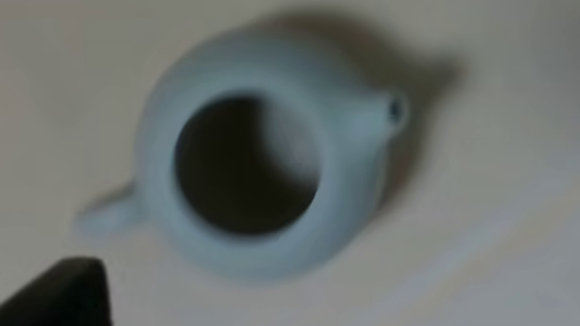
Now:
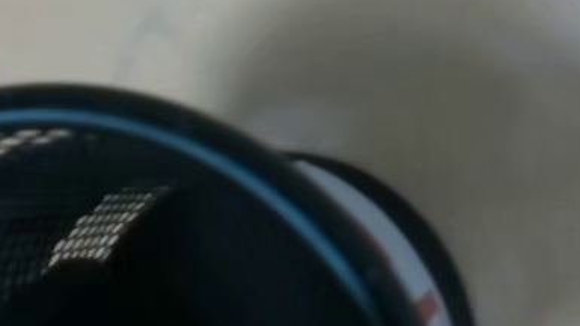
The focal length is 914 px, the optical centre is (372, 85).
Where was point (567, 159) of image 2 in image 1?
out of view
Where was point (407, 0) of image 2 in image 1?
out of view
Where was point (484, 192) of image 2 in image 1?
out of view
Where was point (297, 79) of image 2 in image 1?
out of view
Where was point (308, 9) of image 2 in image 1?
out of view
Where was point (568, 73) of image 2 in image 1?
out of view
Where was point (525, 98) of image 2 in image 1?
out of view
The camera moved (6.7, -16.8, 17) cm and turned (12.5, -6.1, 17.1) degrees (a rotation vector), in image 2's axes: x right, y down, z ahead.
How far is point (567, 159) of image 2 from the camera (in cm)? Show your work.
In image 1: out of view, so can't triangulate
Depth ≈ 19.0 cm
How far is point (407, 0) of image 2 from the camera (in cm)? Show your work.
In image 1: out of view, so can't triangulate
Depth ≈ 19.9 cm
